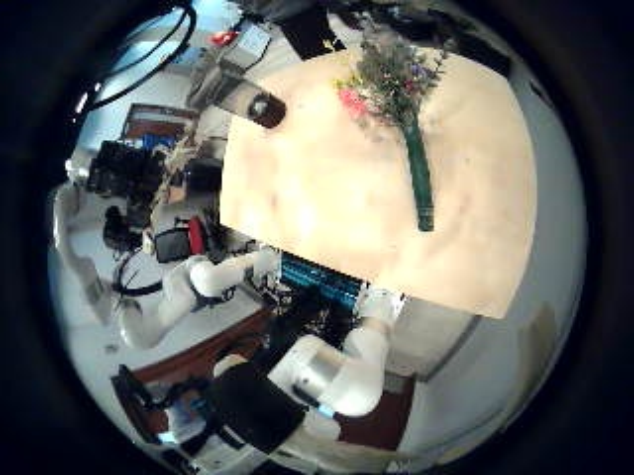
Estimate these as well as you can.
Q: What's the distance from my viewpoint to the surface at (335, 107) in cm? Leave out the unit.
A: 33.8
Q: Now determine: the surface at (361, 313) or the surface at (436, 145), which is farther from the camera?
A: surface at (361, 313)
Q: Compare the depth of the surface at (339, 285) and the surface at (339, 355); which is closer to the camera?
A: surface at (339, 355)
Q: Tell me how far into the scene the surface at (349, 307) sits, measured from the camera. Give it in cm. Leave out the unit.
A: 46.8
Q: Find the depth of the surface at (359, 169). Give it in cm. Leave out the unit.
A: 34.1
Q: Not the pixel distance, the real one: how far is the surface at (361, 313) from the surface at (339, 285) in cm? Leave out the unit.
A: 13.8
